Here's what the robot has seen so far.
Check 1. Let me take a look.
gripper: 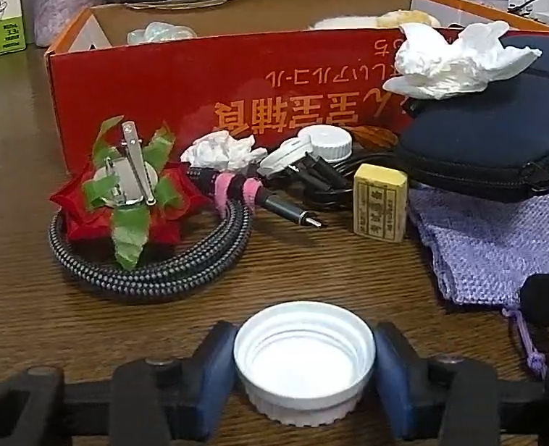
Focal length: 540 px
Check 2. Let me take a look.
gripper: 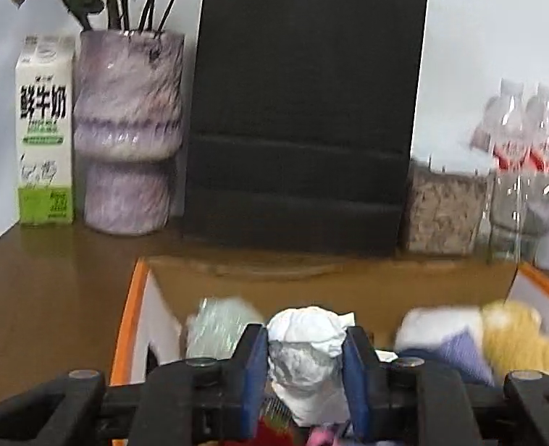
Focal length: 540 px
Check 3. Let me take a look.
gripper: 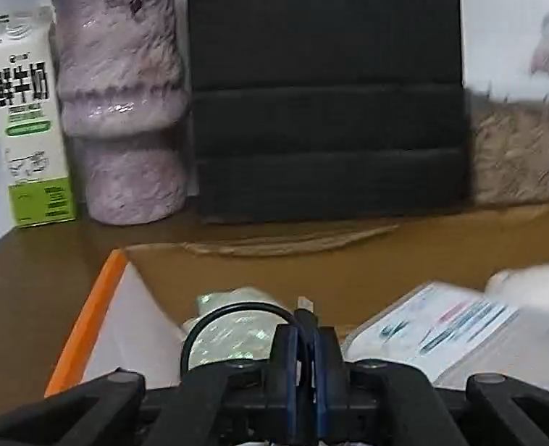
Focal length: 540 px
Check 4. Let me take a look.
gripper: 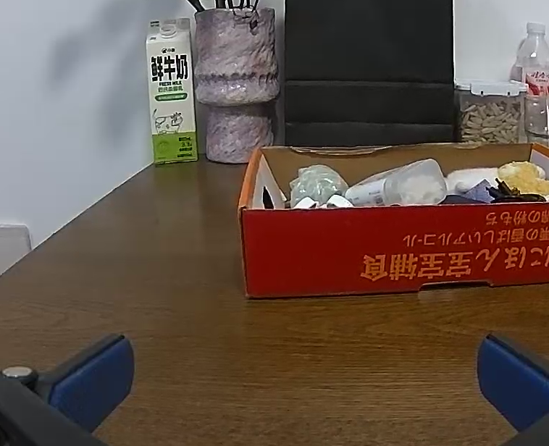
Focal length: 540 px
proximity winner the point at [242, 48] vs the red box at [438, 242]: red box at [438, 242]
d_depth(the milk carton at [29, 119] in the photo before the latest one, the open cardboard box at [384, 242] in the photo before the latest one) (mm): 218
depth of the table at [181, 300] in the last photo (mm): 421
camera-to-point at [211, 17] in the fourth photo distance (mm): 777
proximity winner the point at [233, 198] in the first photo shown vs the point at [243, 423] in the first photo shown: point at [243, 423] in the first photo shown
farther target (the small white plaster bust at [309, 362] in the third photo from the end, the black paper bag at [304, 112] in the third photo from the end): black paper bag
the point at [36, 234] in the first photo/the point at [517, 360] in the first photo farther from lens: point at [36, 234] in the first photo
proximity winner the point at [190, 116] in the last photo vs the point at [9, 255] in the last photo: point at [190, 116] in the last photo
